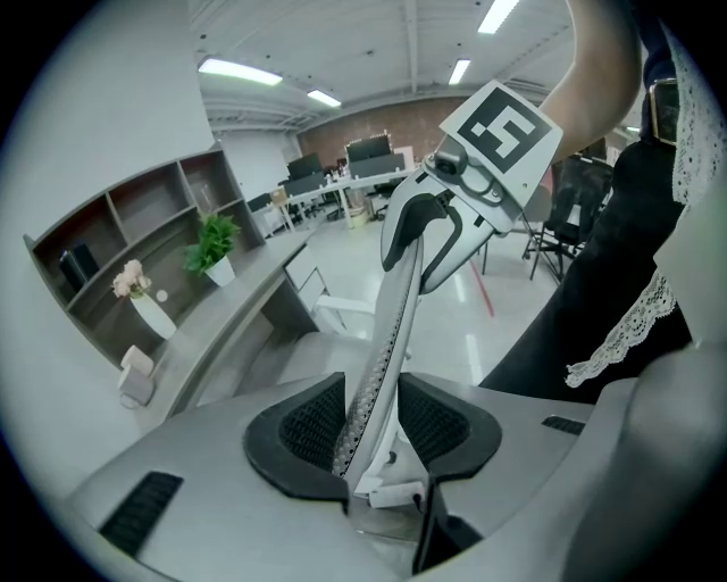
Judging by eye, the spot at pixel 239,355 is 0.76m from the camera.
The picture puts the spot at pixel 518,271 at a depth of 1.20m.
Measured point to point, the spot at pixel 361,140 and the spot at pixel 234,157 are 3.01m apart.
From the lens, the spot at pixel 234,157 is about 2.63m away.
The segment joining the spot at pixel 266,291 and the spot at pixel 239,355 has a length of 0.49m.
